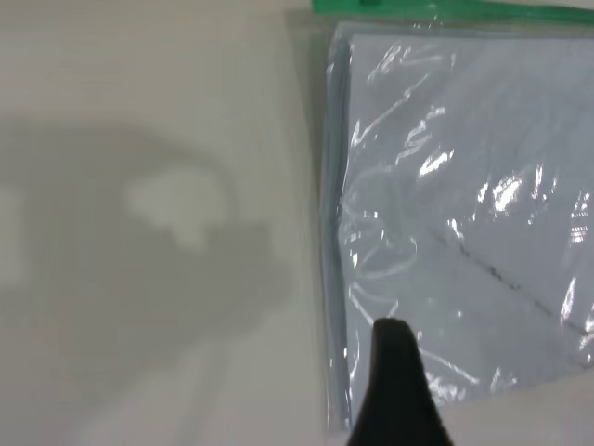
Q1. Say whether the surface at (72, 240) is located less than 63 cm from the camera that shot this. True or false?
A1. true

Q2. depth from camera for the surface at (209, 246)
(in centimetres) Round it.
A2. 31 cm

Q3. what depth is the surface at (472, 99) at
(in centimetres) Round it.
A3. 36 cm

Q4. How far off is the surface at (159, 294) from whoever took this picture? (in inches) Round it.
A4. 12 in

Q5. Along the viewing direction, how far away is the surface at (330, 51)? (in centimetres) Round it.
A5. 32 cm

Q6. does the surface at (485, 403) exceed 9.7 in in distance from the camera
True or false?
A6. true

